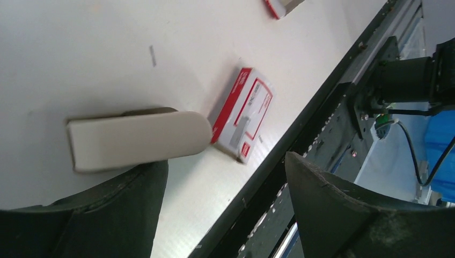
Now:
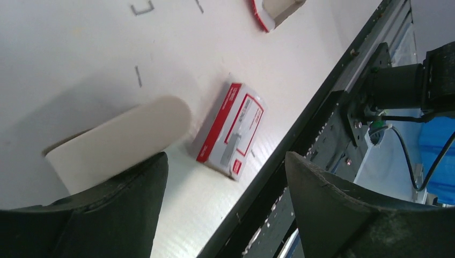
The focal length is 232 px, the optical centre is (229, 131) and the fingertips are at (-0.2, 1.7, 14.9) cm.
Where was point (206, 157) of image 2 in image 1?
[215, 139]
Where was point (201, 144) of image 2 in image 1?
[211, 125]
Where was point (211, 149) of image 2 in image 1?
[221, 131]
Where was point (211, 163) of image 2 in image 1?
[220, 145]
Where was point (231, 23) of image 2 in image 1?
[242, 9]
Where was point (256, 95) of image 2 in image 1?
[266, 81]
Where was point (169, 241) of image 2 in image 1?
[177, 221]
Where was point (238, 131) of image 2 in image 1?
[247, 115]
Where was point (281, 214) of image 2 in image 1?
[287, 201]
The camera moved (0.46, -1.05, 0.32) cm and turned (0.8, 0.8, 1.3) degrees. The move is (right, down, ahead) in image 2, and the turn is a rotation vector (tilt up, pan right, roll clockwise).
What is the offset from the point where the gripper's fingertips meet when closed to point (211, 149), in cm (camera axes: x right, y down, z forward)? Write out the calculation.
Same point in image 1: (221, 131)
Lens distortion: small
Without the rotation = (221, 131) rotated by (-0.8, -0.8, -1.3) degrees = (218, 134)
Disparity in y = 134 - 149 = -15 px
Pixels from centre = 134 - 131 = 3 px
Depth = (focal length · move down - pixels from centre · move ahead) / disparity = (232 · (-1.05) - 3 · 0.32) / (-15) = (-243.6 - 0.96) / (-15) = -244.56 / (-15) = 16.3 cm
Right of the camera = (x - centre x) · depth / focal length = (211 - 229) · 16.3 / 232 = -1.3 cm
Down from the camera = (y - centre y) · depth / focal length = (149 - 131) · 16.3 / 232 = 1.3 cm
Offset = (right, down, depth) - fingertips = (-1.3, 1.3, 16.3) - (-0.2, 1.7, 14.9) = (-1.1, -0.4, 1.4) cm
Between the fingers? maybe
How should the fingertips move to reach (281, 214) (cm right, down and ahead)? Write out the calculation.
Same point in image 1: (287, 201)
Lens distortion: small
Without the rotation = (287, 201) rotated by (-0.8, -0.8, -1.3) degrees = (285, 203)
Disparity in y = 203 - 214 = -11 px
Pixels from centre = 203 - 131 = 72 px
Depth = (focal length · move down - pixels from centre · move ahead) / disparity = (232 · (-1.05) - 72 · 0.32) / (-11) = (-243.6 - 23.04) / (-11) = -266.64 / (-11) = 24.2 cm
Right of the camera = (x - centre x) · depth / focal length = (281 - 229) · 24.2 / 232 = 5.4 cm
Down from the camera = (y - centre y) · depth / focal length = (214 - 131) · 24.2 / 232 = 8.7 cm
Offset = (right, down, depth) - fingertips = (5.4, 8.7, 24.2) - (-0.2, 1.7, 14.9) = (5.6, 7.0, 9.3) cm
Between the fingers? no
